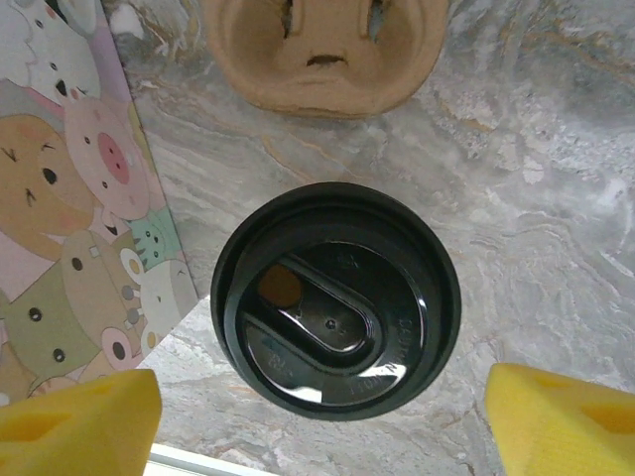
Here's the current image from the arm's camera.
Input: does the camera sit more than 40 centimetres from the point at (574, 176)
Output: No
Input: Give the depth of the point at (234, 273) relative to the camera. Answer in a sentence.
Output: The point at (234, 273) sits about 13.1 centimetres away.
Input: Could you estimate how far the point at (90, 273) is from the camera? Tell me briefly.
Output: 17.2 centimetres, roughly.
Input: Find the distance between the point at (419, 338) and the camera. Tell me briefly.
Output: 12.3 centimetres or so.
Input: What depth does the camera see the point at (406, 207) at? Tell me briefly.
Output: 12.8 centimetres or so.
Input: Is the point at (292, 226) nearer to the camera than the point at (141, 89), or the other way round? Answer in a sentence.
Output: The point at (292, 226) sits closer.
